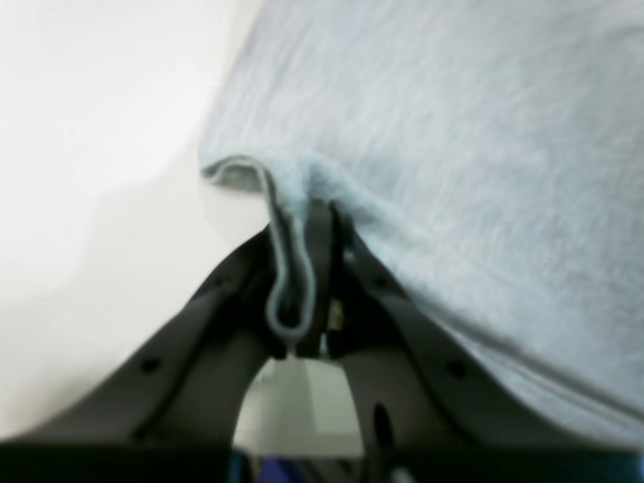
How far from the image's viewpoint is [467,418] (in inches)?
2.14

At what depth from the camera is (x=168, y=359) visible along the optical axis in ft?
0.21

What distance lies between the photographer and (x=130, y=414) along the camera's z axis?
5.2 centimetres

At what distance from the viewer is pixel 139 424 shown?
51 mm

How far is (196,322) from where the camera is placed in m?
0.07

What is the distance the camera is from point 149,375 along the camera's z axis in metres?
0.06

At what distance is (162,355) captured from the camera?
6.4cm
